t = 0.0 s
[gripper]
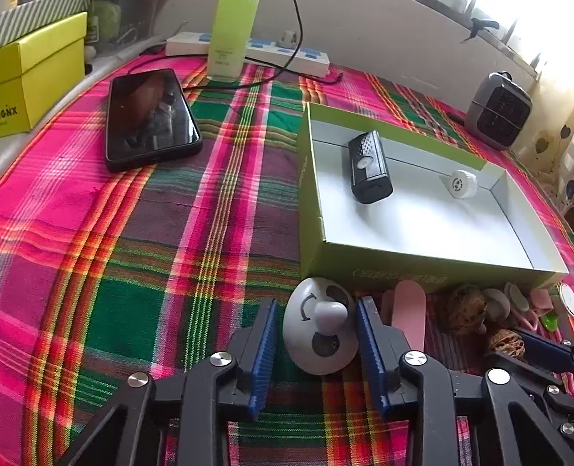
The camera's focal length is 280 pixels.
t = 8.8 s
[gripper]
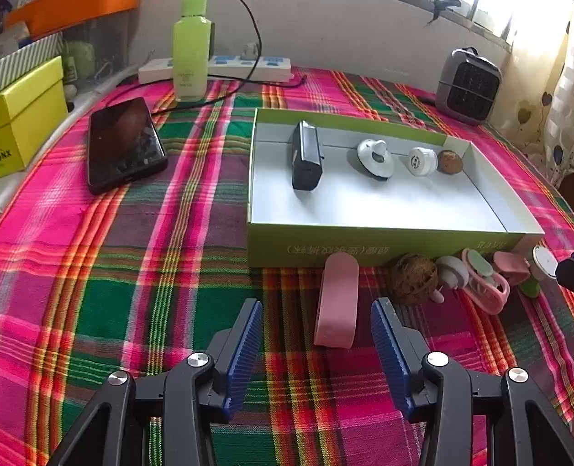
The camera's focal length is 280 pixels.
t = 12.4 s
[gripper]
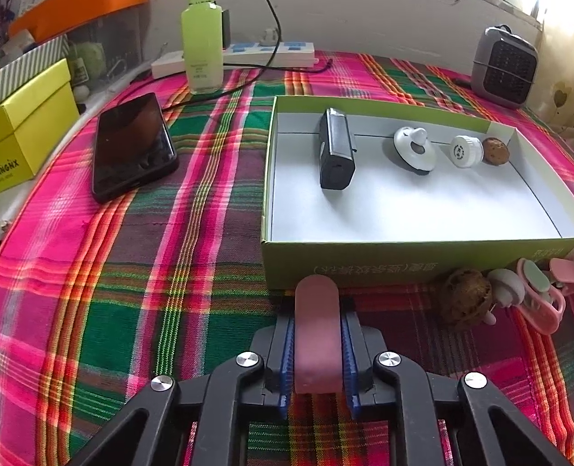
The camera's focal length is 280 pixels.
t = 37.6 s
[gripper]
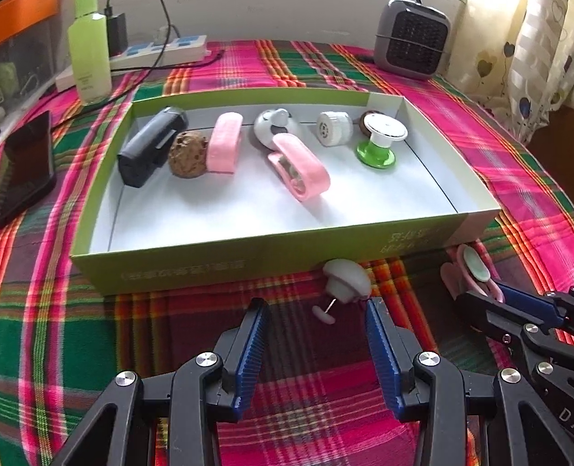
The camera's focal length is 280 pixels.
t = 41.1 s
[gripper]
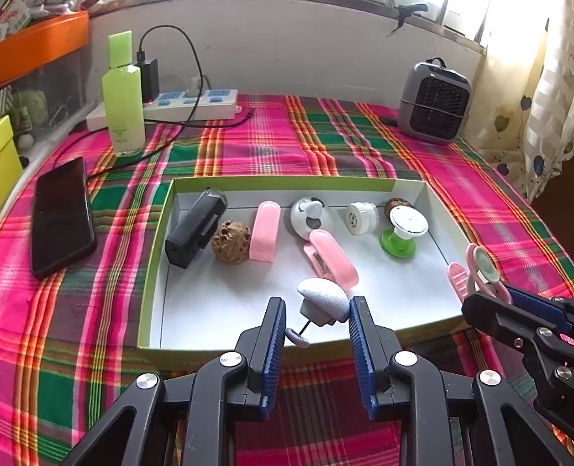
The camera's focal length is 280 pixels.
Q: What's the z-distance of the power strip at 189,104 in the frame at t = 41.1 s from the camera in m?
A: Around 0.368 m.
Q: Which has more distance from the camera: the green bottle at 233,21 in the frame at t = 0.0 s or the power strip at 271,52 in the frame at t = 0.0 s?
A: the power strip
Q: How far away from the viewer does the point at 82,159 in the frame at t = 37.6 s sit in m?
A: It's about 0.192 m away.
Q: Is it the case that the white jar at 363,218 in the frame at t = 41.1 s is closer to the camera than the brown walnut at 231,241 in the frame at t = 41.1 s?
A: no
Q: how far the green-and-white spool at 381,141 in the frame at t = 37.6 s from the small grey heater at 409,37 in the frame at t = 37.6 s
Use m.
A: It comes to 0.290 m.
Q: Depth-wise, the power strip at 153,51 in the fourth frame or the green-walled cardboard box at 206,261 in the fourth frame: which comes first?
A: The green-walled cardboard box is the nearer one.
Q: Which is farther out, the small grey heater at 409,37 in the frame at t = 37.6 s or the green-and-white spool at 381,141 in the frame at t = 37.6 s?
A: The small grey heater is further away.
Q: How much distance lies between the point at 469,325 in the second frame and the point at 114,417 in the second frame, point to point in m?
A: Looks like 0.188 m.
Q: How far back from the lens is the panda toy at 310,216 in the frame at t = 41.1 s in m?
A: Close to 0.222 m.
